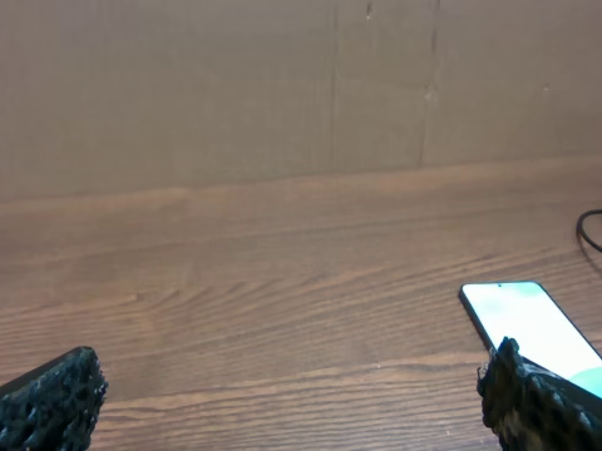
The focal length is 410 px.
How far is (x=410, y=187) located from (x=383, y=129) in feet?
0.342

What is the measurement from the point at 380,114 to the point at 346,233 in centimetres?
23.2

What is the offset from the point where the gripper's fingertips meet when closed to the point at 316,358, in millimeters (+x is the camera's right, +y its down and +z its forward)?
(13, 70, 220)

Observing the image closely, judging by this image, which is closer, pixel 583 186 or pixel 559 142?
pixel 583 186

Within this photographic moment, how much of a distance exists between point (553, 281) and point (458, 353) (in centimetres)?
15.1

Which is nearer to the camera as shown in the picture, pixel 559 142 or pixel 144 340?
pixel 144 340

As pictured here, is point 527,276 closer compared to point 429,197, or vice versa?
point 527,276

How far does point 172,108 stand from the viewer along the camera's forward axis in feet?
1.842

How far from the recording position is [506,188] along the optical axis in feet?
1.900

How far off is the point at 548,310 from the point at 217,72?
474mm

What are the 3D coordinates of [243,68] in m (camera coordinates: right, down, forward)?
(-0.077, -0.213, 0.552)

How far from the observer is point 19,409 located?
0.069m

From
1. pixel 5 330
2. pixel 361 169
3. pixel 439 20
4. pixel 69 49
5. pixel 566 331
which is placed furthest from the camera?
pixel 361 169

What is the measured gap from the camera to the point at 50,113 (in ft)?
1.773

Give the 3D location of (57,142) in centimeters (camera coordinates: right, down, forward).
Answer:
(-33.7, -11.5, 55.9)

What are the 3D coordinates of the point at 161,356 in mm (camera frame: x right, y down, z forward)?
(-111, 104, 321)

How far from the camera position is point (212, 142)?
0.592 meters

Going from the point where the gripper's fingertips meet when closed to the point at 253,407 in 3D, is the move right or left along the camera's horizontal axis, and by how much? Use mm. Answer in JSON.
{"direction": "left", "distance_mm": 31}

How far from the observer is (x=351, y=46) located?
0.560 m

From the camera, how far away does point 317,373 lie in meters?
0.303

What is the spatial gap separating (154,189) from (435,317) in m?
0.436

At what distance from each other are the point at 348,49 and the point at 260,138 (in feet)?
0.571

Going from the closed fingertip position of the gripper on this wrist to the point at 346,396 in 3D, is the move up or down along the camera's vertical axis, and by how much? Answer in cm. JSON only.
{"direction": "down", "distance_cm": 8.6}

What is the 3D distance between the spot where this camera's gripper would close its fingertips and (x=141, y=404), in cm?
23.6

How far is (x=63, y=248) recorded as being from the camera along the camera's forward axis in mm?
463

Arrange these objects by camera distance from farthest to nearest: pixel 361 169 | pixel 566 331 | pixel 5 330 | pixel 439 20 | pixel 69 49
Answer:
pixel 361 169, pixel 439 20, pixel 69 49, pixel 5 330, pixel 566 331

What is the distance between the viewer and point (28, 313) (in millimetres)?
368
